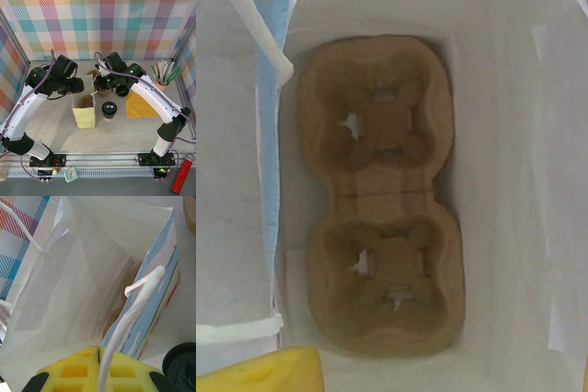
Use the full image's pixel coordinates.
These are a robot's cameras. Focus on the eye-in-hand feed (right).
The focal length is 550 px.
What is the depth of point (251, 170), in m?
0.39
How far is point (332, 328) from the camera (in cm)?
36.0
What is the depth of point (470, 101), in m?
0.33
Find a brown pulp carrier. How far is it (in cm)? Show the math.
Location: (378, 190)
Opposite edges: (370, 37), (390, 356)
Size in pixels = sqrt((390 - 370)^2 + (356 - 37)^2) = 320 px
True size: about 21.4 cm
Distance from the camera = focal length * true size / size in pixels = 550 * 21.4 / 320 = 36.8 cm
